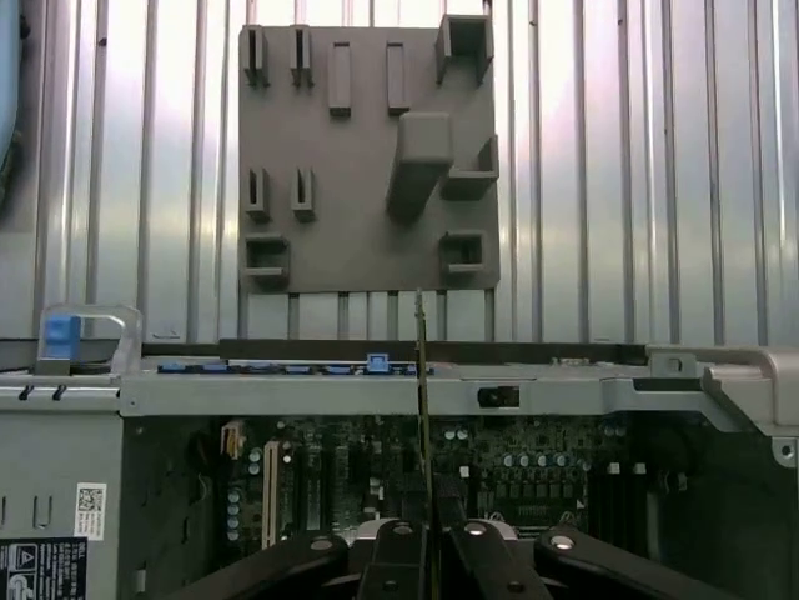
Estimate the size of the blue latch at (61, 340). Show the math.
Real size ≈ 2.0 cm
Edge pixels: (61, 359), (63, 315)
Size in the image = √((63 - 61)² + (359 - 315)²) = 44 px
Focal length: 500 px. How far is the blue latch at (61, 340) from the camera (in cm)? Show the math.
Depth = focal length · real size / size in the image = 500 · 2.0 / 44 = 22.7 cm
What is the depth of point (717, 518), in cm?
30.7
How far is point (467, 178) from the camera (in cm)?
36.4
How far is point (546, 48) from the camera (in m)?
0.422
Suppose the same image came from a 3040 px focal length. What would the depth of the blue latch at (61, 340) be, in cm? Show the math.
Depth = focal length · real size / size in the image = 3040 · 2.0 / 44 = 138.2 cm
